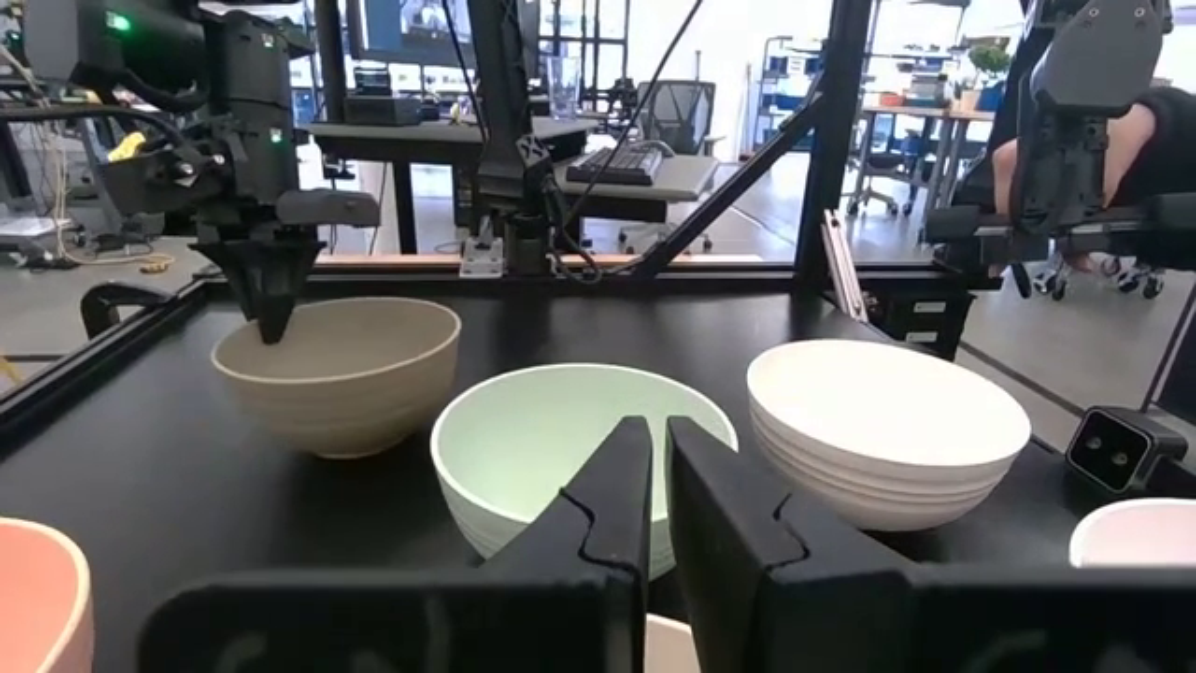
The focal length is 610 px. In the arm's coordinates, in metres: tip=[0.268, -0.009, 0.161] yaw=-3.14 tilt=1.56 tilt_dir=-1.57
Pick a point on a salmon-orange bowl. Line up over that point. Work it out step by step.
Salmon-orange bowl: pixel (40, 561)
Where the gripper would land: below the image
Error right in the image: about -0.214 m
Error up in the image: about 0.081 m
Image right, in the arm's axes = (cos(yaw), sin(yaw)) = (cos(-3.14), sin(-3.14)) = (-1.000, -0.002)
Image up, in the arm's axes = (-sin(yaw), cos(yaw)) = (0.002, -1.000)
Move = error right * image right + error up * image up = -0.214 * (-1.000, -0.002) + 0.081 * (0.002, -1.000) = (0.214, -0.081) m
Target = tip + move = (0.268, -0.009) + (0.214, -0.081) = (0.482, -0.090) m
Distance to move = sqrt(0.214^2 + (-0.081)^2) = 0.229 m
Lined up before the move (within 0.02 m)? 0.229 >= 0.02, so no
